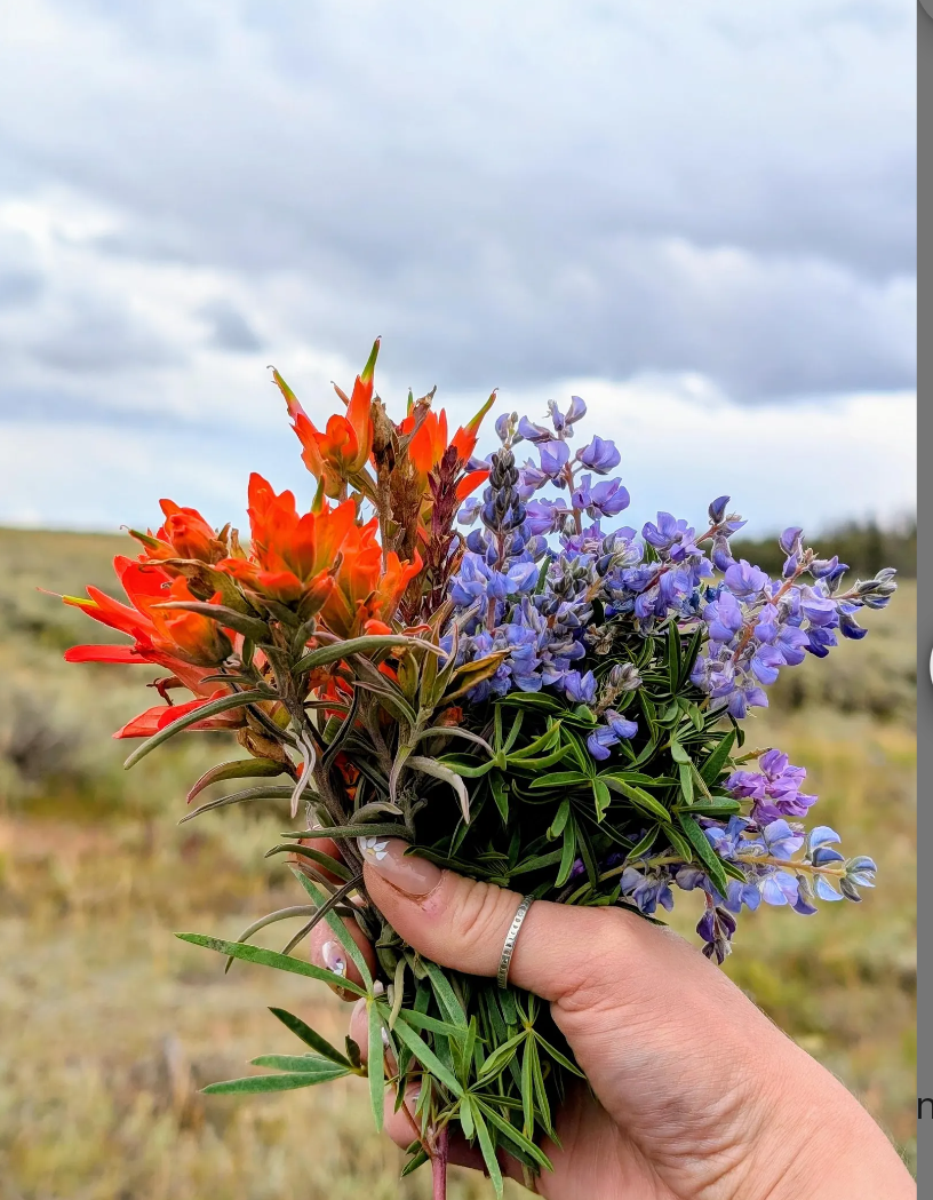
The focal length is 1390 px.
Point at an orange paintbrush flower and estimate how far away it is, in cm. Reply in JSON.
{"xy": [152, 625], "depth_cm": 28.6}
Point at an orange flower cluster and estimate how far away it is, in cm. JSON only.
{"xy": [288, 553], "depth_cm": 26.5}
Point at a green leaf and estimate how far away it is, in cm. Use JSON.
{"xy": [269, 960], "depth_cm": 29.9}
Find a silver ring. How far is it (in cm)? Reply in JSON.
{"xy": [512, 940], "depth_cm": 31.7}
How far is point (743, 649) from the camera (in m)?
0.304
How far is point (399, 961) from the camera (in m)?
0.333
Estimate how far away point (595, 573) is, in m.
0.304
